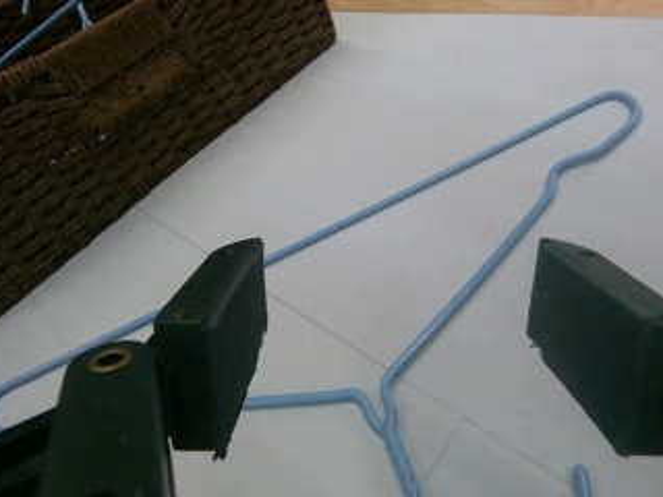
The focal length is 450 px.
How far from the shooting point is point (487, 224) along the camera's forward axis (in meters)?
0.22

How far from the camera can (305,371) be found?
203 mm

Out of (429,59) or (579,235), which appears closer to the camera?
(579,235)

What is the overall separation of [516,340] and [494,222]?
6.7 cm

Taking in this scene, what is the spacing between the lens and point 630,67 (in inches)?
10.32

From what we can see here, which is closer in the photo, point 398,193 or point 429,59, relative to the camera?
point 398,193

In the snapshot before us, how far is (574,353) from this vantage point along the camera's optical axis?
8.3cm

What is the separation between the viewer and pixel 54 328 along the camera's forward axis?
0.936 feet

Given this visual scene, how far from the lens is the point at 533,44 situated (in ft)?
1.03

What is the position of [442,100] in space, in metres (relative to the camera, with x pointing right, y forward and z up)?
(0.077, 0.306, 0.102)

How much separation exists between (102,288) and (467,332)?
0.23 meters

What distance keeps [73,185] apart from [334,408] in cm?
24.7

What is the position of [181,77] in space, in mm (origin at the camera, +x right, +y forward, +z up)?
(-110, 337, 126)

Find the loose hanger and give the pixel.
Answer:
[450, 172]

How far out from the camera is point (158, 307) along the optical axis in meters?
0.27

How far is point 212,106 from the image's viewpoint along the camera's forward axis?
36.4 cm

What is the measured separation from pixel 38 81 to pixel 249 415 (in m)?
0.23

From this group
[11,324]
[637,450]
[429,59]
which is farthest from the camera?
[429,59]
